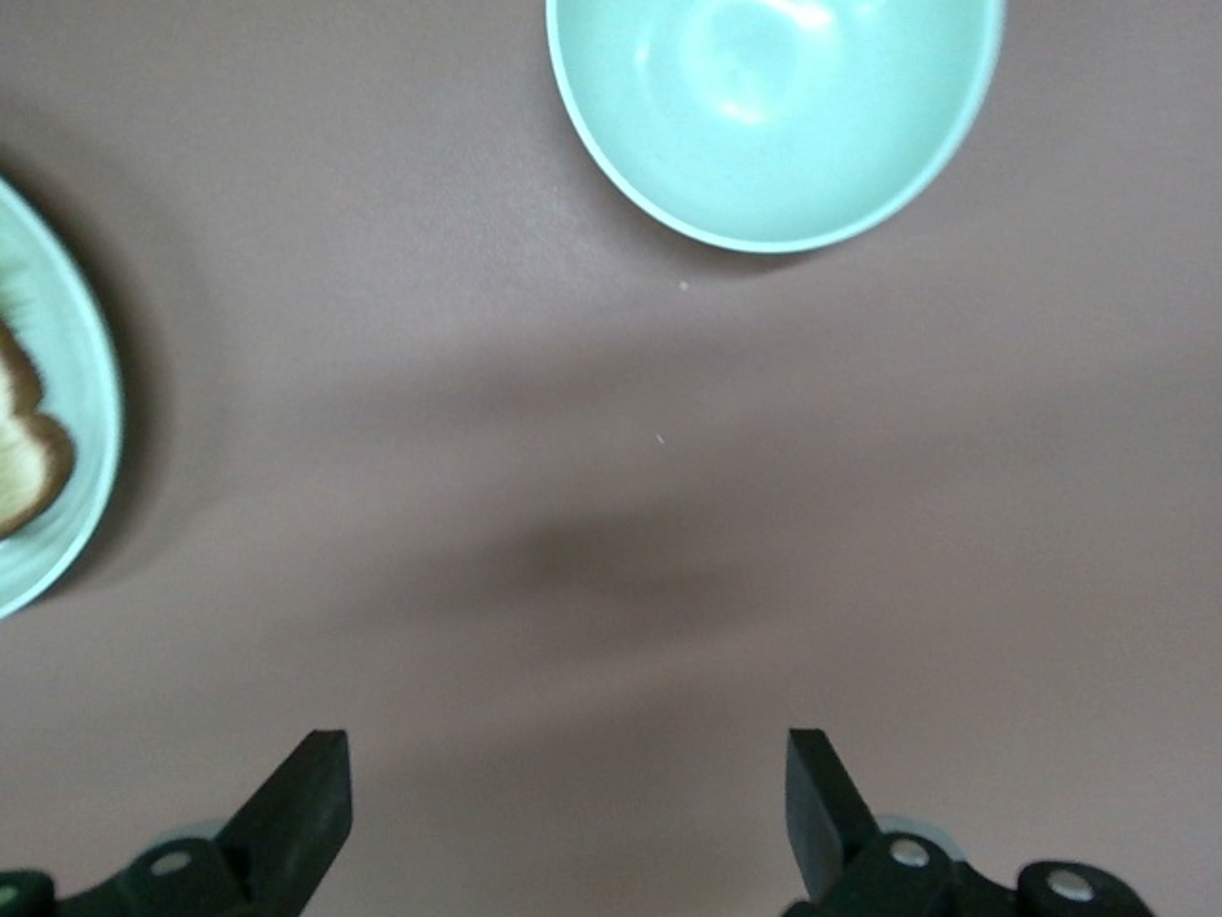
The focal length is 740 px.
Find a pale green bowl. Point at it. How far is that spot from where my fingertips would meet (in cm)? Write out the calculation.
Where the fingertips would meet: pixel (570, 746), depth ≈ 16.4 cm
Pale green bowl: pixel (774, 113), depth ≈ 27.0 cm
Ahead = object depth - fingertip depth = 27.0 - 16.4 = 10.6 cm
Right of the fingertips ≈ 6.8 cm
Down from the fingertips ≈ -19.2 cm
Straight-line distance = sqrt(ahead^2 + right^2 + down^2) = sqrt(10.6^2 + 6.8^2 + (-19.2)^2) = 23.0 cm
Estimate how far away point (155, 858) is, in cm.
10.3
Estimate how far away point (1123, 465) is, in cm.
31.3
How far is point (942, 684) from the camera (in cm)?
33.2
